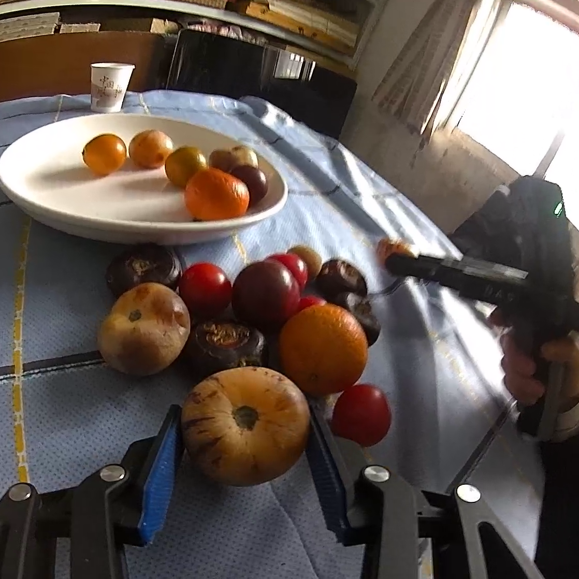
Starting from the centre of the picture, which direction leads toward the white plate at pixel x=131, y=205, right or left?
left
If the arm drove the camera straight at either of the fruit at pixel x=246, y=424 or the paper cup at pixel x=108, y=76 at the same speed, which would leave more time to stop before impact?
the paper cup
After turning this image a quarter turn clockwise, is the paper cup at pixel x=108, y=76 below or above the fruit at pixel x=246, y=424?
above
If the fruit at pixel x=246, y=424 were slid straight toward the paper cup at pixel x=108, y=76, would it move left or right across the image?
left
